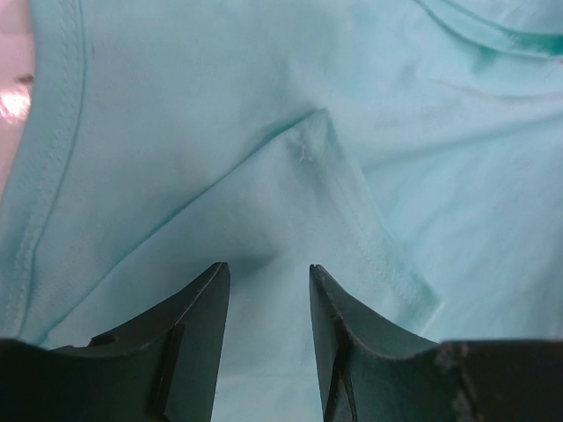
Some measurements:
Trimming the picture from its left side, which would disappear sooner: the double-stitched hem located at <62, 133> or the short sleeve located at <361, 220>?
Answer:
The double-stitched hem.
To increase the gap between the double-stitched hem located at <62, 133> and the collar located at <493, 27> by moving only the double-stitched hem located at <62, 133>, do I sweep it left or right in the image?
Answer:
Left.
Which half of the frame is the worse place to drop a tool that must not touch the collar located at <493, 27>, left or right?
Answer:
Right.
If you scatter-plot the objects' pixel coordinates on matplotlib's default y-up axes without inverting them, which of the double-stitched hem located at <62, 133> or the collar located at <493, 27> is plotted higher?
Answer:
The double-stitched hem.
